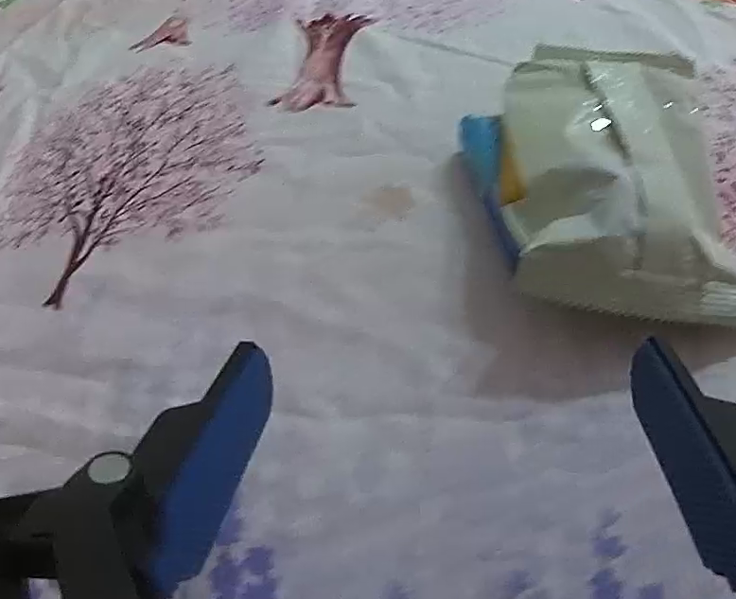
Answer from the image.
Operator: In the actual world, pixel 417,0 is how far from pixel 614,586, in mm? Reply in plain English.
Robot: That's roughly 320 millimetres.
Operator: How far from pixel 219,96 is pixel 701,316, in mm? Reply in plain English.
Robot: The distance is about 224 millimetres.
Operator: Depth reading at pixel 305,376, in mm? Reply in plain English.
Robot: Depth: 170 millimetres.
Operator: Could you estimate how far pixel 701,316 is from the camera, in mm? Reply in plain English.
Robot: The camera is 157 millimetres from pixel 701,316.
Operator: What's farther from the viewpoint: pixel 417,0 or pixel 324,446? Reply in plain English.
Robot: I think pixel 417,0.
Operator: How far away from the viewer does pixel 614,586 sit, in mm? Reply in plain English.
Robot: Roughly 128 millimetres from the viewpoint.
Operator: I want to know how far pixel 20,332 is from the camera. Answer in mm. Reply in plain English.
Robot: Its depth is about 179 millimetres.
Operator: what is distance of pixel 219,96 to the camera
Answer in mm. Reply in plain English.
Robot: Depth: 257 millimetres.
